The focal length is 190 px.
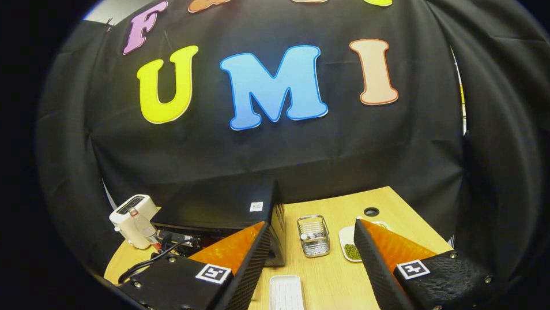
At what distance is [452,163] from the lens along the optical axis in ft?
1.65

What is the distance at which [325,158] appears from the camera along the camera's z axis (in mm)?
641

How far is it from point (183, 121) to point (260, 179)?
387 millimetres

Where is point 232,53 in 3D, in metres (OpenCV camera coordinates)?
(-0.168, -0.401, 0.555)

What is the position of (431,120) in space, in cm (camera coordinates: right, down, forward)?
(60.6, -14.8, 51.9)

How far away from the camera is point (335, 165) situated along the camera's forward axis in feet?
2.11

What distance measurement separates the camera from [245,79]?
58.1 cm

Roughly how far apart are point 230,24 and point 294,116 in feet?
1.60

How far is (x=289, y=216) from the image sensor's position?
621mm

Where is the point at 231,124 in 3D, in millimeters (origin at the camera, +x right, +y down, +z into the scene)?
(-155, -117, 631)

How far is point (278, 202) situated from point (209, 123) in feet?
1.28

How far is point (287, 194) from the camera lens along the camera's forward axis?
2.269ft

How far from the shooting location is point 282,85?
22.86 inches

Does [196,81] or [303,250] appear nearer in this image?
[303,250]

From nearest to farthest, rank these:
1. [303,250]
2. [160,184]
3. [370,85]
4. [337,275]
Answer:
1. [337,275]
2. [303,250]
3. [370,85]
4. [160,184]

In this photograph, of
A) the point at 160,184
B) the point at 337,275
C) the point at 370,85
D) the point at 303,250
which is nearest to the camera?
the point at 337,275

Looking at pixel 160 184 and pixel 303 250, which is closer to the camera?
pixel 303 250

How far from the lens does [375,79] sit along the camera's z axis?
53.9 cm

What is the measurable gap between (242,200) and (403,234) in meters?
0.46

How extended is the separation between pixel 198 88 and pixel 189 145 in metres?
0.24

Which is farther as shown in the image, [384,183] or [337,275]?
[384,183]

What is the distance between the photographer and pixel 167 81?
0.58m

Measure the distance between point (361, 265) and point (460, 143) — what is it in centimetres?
69.2
